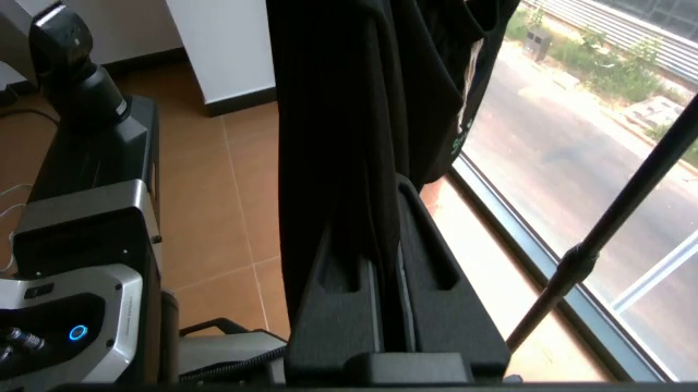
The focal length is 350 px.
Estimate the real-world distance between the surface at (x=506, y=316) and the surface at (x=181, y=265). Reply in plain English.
My estimate is 1.17 meters.

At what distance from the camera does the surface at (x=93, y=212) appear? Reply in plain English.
It's about 0.42 meters away.

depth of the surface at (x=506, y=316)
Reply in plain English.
That's 1.16 meters.

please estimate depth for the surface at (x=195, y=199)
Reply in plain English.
I'd estimate 1.54 meters.

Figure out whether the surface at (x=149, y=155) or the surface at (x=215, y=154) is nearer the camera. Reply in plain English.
Should be the surface at (x=149, y=155).

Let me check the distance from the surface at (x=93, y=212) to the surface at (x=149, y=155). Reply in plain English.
Just about 0.11 meters.

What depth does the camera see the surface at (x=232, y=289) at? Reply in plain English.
Somewhere near 1.25 meters.

